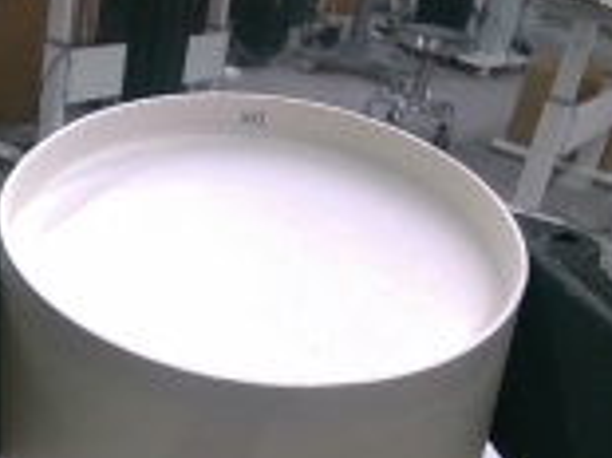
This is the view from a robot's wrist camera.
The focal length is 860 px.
**distance from camera to the point at 361,13?**
The point at 361,13 sits about 4.64 m away.

**Can you tell how far the point at 92,41 is from the camera?**
About 2.40 m.

**Compute the depth of the point at 155,61 in camera coordinates.**
Roughly 1.44 m.

